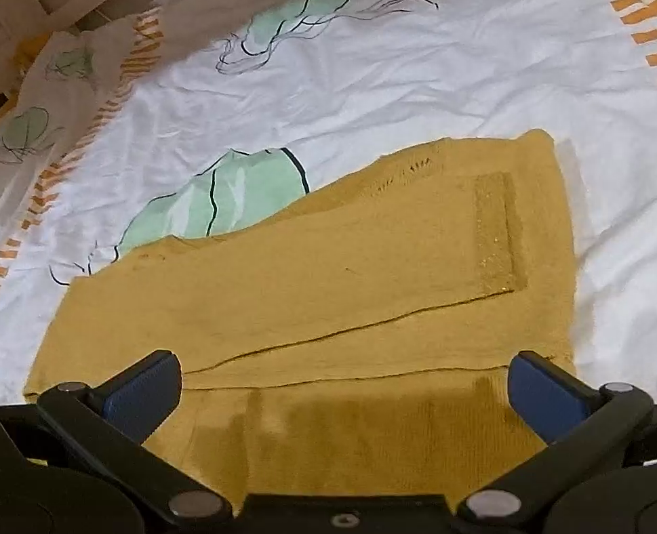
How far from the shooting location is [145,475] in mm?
65

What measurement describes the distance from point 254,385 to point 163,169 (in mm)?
357

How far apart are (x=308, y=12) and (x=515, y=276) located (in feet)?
1.920

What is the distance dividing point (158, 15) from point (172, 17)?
5.7 centimetres

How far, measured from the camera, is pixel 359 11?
1.848ft

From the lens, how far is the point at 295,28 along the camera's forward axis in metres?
0.627

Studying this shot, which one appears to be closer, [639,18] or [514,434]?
[514,434]

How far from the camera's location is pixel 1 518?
0.048 meters

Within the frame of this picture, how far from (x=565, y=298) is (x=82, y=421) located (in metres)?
0.190

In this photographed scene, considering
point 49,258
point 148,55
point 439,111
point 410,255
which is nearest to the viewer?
point 410,255

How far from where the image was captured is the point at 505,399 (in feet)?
0.619

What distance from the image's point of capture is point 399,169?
31.6 centimetres

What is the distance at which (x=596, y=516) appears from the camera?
0.051 meters

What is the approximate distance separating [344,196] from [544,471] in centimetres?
27.3

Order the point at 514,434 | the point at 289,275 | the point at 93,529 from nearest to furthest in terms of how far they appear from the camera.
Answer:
the point at 93,529
the point at 514,434
the point at 289,275

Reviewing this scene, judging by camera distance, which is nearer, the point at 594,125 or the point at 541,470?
the point at 541,470

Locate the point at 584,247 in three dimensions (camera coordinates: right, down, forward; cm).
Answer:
(12.3, -0.9, 22.2)

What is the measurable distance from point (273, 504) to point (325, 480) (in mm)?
153

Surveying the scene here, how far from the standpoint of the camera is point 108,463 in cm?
6.7

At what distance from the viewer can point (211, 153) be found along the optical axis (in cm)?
50.9

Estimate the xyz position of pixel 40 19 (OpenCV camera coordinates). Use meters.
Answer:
(-0.819, -0.680, 1.132)

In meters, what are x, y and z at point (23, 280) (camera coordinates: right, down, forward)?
(-0.369, 0.021, 0.534)

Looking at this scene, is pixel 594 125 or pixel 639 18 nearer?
pixel 594 125
